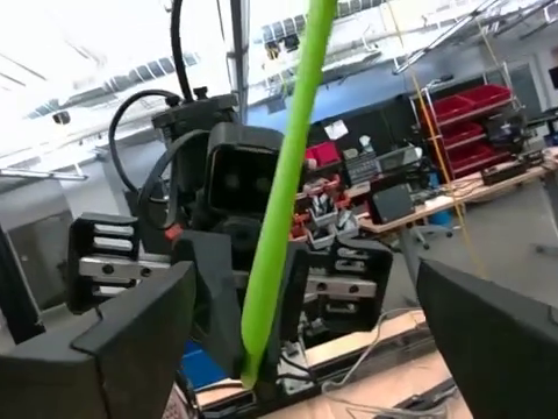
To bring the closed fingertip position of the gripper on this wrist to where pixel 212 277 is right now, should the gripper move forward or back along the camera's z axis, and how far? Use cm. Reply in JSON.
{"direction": "forward", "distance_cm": 7.0}

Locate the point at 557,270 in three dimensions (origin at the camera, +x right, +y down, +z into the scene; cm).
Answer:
(208.4, 45.8, 284.1)

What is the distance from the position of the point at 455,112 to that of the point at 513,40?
121.5 cm

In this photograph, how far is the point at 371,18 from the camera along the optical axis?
489.3 centimetres

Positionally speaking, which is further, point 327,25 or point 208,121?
point 208,121

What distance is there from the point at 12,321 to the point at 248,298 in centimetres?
68.2

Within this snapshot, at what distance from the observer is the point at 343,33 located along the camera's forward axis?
486.0 centimetres

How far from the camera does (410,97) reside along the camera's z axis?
5017mm

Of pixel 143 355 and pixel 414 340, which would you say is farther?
pixel 414 340

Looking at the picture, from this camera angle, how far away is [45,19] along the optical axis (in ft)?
10.275

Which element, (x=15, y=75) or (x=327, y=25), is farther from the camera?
(x=15, y=75)

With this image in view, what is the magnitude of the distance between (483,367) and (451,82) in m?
5.666

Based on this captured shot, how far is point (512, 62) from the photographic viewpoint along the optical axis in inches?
193.25

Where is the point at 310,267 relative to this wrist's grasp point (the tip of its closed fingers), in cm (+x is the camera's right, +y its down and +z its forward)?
(1.1, 1.5, 11.8)

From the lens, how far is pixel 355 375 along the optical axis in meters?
0.709

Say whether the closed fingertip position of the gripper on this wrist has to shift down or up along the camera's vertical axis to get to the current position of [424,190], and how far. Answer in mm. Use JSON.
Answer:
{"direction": "up", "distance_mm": 163}

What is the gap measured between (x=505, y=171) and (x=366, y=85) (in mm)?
2844

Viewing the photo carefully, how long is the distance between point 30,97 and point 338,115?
356.5 centimetres

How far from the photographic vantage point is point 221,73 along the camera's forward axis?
4315 mm

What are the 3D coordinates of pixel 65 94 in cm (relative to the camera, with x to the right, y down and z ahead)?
(-231.6, -124.2, 399.9)

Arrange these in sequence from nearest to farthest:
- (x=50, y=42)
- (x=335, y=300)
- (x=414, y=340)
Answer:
(x=335, y=300) < (x=414, y=340) < (x=50, y=42)

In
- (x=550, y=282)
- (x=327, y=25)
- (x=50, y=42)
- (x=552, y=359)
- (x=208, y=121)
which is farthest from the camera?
(x=50, y=42)

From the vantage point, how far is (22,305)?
2.078 feet

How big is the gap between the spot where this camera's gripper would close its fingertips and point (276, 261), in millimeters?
23

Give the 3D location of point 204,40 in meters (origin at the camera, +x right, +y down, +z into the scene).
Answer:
(-0.785, -1.765, 3.905)

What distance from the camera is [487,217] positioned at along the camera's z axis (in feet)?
15.580

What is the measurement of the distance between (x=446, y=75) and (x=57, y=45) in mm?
4588
